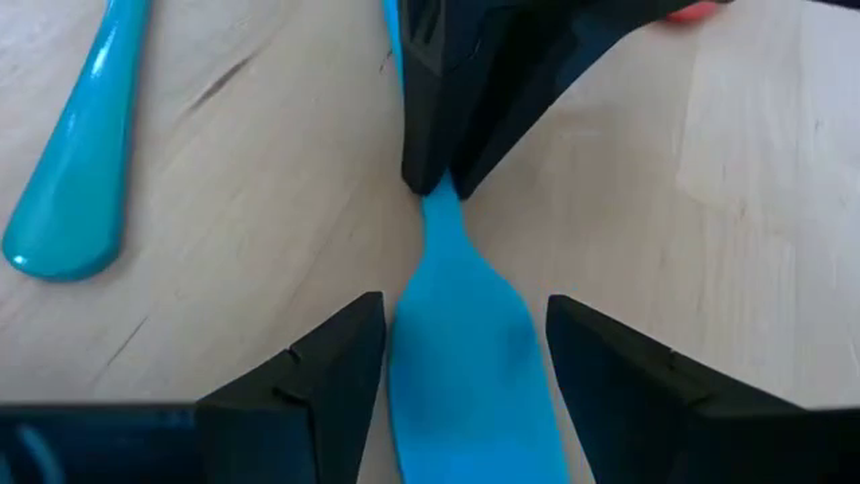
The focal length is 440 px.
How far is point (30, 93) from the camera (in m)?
0.115
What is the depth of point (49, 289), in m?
0.100
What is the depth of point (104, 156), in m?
0.109
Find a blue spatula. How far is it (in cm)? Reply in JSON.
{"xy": [473, 418], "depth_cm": 10.7}
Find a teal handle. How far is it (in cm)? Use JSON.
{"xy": [63, 230], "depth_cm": 10.1}
